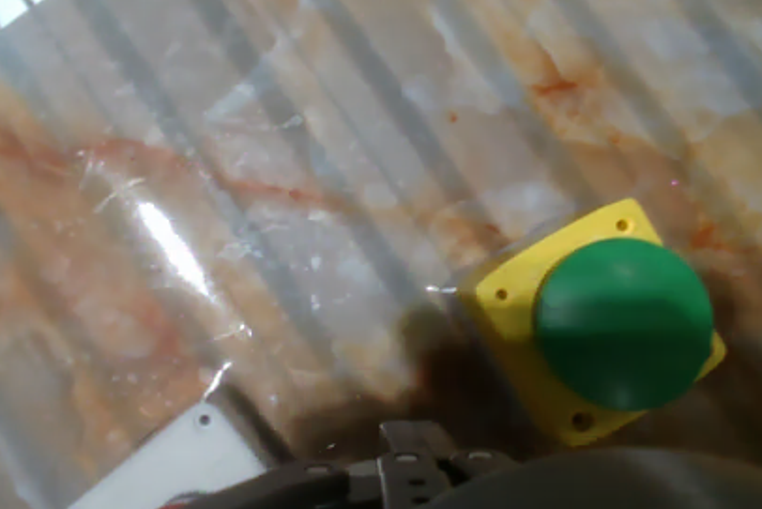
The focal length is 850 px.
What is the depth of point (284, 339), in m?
0.382
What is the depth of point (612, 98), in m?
0.384
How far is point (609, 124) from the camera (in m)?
0.383
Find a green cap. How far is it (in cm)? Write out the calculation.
Pixel: (624, 310)
Opposite edges: (535, 324), (712, 324)
Apparent span = 712 - 535 = 177 px
Real span ≈ 6.0 cm
Distance from the camera = focal length · real span / apparent span = 850 · 6.0 / 177 = 28.8 cm
